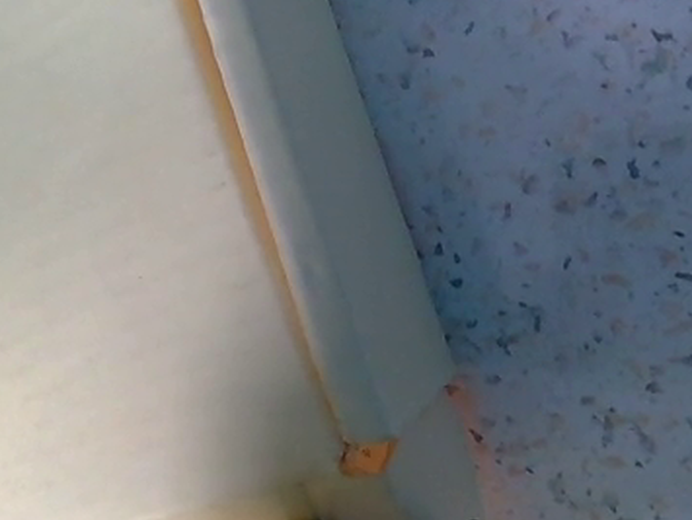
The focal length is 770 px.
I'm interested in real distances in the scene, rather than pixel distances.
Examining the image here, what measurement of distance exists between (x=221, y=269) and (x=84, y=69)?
2.9 cm

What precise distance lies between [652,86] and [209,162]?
0.203ft

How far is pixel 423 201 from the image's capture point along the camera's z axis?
0.384ft

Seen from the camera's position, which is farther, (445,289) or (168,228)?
(445,289)

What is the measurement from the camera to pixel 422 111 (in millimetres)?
117

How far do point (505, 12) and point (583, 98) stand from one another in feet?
0.056

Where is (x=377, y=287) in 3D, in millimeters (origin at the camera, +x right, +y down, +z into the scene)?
(4, 4, 99)

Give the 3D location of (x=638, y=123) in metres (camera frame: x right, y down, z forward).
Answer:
(0.041, -0.019, 0.106)

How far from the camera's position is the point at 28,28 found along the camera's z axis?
0.306ft

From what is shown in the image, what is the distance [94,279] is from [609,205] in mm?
71

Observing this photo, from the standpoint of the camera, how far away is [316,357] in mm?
90

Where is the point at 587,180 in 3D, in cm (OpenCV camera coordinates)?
(3.5, -1.1, 10.9)

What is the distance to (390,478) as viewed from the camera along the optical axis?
0.089 m

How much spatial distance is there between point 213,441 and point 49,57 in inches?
1.99

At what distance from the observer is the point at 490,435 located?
0.116 metres

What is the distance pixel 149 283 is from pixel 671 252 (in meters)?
0.071

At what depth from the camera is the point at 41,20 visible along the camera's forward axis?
92 mm

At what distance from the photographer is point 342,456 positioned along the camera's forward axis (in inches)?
3.58

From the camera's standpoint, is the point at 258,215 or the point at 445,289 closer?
the point at 258,215

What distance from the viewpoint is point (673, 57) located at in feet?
0.339
